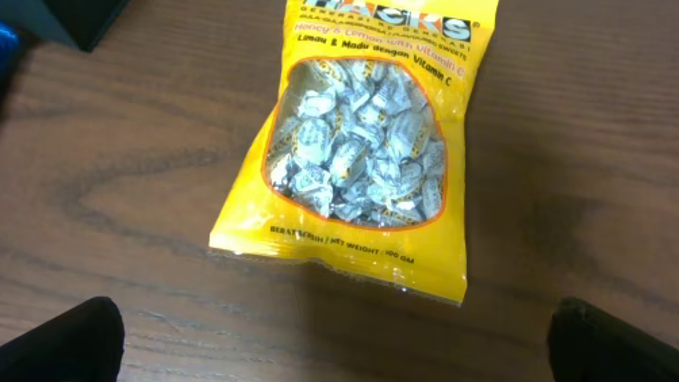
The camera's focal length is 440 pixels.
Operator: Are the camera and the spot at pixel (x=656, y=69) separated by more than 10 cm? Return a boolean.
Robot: true
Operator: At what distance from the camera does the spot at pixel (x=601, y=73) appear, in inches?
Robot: 9.6 in
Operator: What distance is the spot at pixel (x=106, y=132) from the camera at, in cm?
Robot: 21.9 cm
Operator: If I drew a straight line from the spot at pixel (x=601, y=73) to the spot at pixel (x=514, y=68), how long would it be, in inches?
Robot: 1.9 in
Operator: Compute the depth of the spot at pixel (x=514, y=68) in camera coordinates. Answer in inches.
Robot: 9.5 in
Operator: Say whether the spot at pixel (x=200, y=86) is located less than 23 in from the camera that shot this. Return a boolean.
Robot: true
